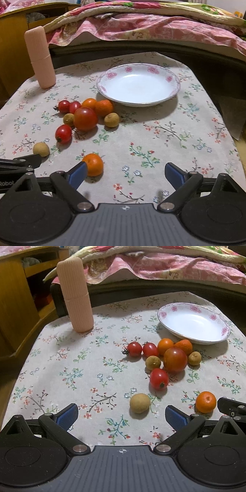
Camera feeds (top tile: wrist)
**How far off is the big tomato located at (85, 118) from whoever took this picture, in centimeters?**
23.2 cm.

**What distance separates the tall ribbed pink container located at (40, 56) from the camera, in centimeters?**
31.0 cm.

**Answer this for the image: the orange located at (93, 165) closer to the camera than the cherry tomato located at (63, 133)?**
Yep.

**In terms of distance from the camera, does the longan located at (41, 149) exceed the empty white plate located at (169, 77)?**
Nope.

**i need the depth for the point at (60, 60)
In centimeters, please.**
43.7 cm.

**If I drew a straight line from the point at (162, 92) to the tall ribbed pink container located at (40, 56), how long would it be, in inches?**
13.3 in.

